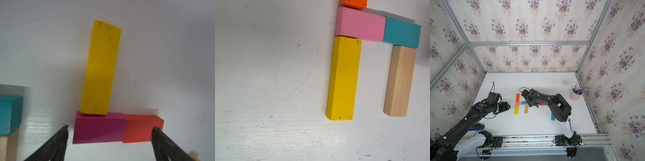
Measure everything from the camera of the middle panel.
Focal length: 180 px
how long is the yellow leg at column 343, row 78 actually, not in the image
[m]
I'd guess 0.089 m.
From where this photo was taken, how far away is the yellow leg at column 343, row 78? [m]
The yellow leg at column 343, row 78 sits about 0.201 m away.
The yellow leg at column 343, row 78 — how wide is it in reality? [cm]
3.2 cm, roughly.
